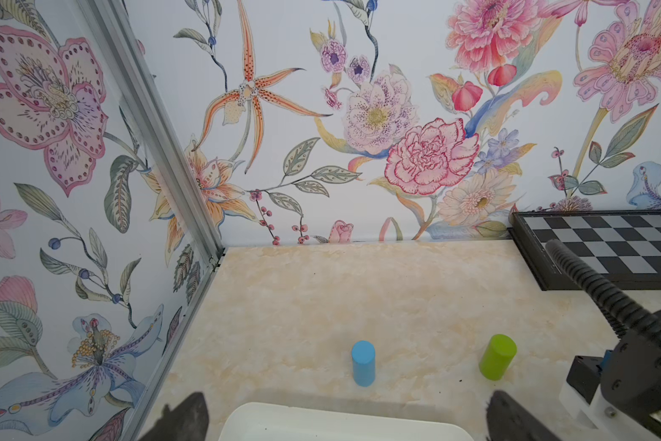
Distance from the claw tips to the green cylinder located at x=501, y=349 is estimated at 31.1 cm.
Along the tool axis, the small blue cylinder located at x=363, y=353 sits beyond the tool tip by 19.3 cm.
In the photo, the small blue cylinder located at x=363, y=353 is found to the right of the gripper.
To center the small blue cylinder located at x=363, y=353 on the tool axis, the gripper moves 1.7 cm right and 17.7 cm down.
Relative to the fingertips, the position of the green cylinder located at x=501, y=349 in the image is higher.
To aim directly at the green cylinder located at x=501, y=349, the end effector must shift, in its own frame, down.
